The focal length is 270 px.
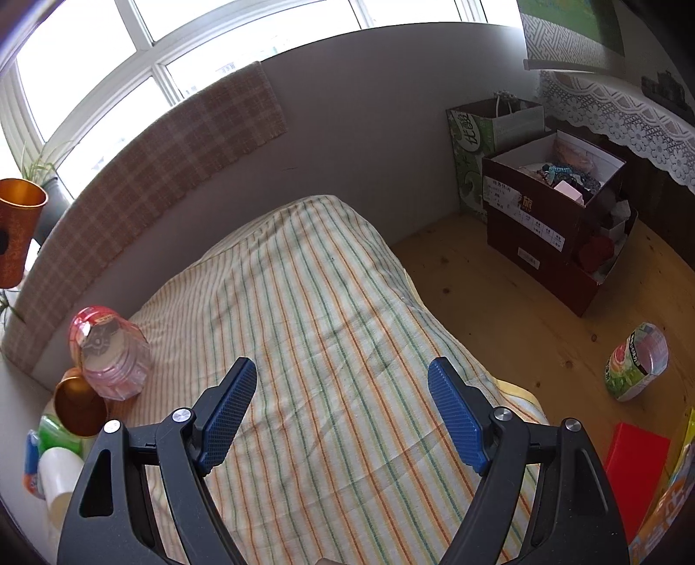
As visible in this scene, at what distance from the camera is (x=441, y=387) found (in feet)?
0.32

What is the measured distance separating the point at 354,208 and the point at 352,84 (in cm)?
21.9

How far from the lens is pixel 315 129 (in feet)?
1.14

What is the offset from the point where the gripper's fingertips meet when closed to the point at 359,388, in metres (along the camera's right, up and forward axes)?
(0.008, -0.015, 0.004)

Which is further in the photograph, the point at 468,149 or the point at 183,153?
the point at 468,149

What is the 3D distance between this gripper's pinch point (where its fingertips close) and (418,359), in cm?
3.9

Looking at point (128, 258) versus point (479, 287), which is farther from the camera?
point (479, 287)

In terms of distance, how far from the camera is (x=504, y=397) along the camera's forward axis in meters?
0.12

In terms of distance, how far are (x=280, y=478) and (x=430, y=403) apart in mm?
86

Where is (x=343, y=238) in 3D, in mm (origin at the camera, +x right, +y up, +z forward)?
(1, 42, 219)

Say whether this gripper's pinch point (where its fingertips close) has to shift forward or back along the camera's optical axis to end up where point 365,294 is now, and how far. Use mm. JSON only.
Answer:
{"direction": "forward", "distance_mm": 43}

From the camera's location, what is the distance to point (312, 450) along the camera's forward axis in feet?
0.38

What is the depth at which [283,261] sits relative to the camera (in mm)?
220

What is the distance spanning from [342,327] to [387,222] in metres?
0.39

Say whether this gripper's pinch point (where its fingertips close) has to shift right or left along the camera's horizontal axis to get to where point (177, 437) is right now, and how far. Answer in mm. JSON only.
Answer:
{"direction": "left", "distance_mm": 49}

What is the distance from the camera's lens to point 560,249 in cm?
28.6

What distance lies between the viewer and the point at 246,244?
261 mm

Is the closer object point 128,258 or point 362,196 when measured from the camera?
point 128,258

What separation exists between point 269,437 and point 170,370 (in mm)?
127

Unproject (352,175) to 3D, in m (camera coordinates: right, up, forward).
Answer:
(0.016, 0.190, 0.419)

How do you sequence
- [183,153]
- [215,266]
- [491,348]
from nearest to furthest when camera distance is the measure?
[215,266], [183,153], [491,348]

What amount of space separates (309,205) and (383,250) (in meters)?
0.10

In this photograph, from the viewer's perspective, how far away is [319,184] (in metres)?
0.41

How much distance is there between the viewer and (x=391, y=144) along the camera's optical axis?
1.342 ft

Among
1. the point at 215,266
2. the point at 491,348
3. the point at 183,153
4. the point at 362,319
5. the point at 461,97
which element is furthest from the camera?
the point at 461,97

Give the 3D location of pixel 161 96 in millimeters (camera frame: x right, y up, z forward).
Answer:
(-715, 762, 661)

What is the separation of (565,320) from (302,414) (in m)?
0.42
